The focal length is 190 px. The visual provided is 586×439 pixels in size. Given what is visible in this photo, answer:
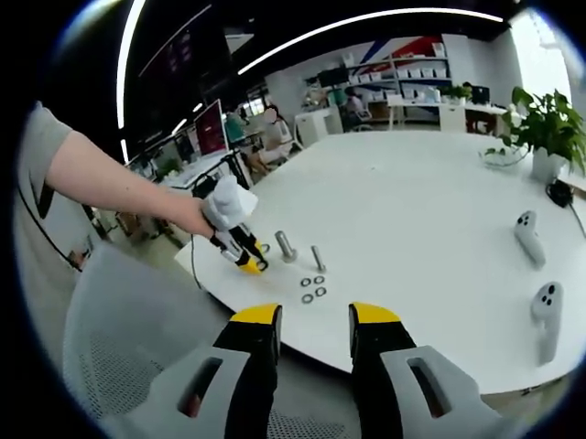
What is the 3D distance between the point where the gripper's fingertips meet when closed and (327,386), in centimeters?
17.4

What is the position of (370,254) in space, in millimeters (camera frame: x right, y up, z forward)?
(118, -64, 344)

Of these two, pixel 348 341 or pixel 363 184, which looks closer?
pixel 348 341

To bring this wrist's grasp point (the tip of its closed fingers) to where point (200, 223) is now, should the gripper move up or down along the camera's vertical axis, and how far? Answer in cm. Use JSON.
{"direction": "up", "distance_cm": 5.0}

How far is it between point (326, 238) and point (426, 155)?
21.31 inches

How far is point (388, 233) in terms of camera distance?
14.60 inches

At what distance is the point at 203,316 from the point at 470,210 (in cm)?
63.6

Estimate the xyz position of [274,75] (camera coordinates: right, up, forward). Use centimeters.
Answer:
(-103.3, 458.6, 481.6)

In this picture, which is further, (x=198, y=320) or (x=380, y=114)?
(x=380, y=114)

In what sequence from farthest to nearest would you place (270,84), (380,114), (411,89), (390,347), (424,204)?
(270,84)
(380,114)
(411,89)
(424,204)
(390,347)

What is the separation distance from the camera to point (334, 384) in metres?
0.18

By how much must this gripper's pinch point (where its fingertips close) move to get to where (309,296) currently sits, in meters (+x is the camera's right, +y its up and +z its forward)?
(-0.008, -0.074, 0.183)

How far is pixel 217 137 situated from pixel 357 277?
0.81m

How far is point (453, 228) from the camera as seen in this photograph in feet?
1.04

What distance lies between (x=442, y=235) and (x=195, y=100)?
20.126 feet

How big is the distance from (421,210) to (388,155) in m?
0.39

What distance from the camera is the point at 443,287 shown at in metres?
0.23

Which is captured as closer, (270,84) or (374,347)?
(374,347)

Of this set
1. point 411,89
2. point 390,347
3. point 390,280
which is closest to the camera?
point 390,347

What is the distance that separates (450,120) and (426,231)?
277.5cm

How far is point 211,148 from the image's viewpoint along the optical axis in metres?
0.83

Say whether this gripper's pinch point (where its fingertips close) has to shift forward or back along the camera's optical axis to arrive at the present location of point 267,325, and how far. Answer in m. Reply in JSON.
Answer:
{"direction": "back", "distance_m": 0.046}

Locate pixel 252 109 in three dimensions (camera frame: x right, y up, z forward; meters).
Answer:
(-1.634, 3.326, 4.959)

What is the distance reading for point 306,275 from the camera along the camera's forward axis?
0.35 m

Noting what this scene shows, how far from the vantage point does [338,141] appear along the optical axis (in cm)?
107.4

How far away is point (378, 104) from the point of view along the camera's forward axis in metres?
4.37

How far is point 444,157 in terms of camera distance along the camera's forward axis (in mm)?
569
